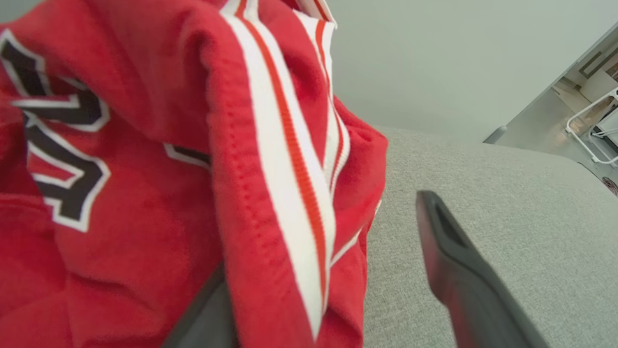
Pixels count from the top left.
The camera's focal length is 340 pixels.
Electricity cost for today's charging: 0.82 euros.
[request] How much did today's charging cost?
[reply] Today's charging cost 0.82 euros.
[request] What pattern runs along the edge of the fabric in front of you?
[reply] It has broad white bands with a thin orange-red line down the middle.
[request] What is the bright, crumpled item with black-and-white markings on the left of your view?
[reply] A red jersey or similar garment.
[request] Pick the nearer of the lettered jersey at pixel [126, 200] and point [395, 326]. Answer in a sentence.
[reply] Between the lettered jersey at pixel [126, 200] and point [395, 326], the one closer to the camera is the lettered jersey at pixel [126, 200].
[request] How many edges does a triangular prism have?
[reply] A triangular prism has nine edges.
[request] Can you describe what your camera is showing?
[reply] A crumpled red garment with white stripes and black-and-white lettering is close to the camera, with dark gripper fingers near it, a speckled grey surface beneath and a white metal frame in the far background.
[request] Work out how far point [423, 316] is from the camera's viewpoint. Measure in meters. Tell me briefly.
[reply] The image puts point [423, 316] at a depth of 0.221 m.
